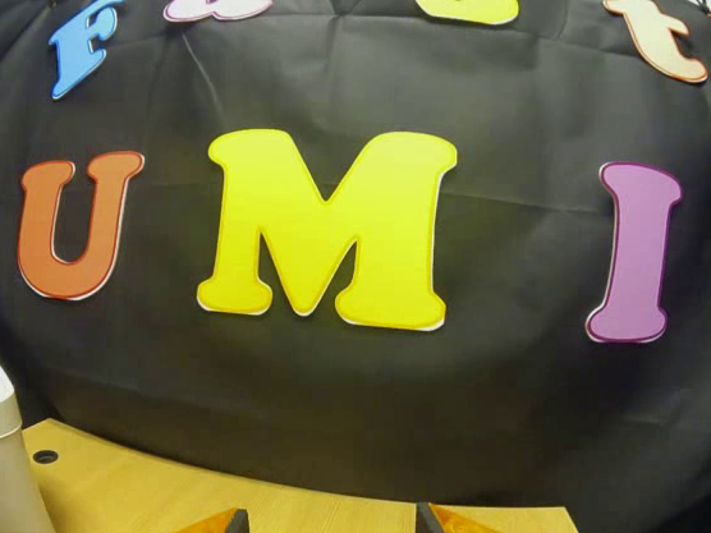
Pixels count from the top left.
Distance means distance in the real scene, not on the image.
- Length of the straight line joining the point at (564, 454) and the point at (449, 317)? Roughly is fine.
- 13 inches
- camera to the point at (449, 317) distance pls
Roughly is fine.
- 21 inches
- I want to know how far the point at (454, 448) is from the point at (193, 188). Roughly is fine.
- 24 inches
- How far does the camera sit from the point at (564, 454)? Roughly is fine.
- 21 inches
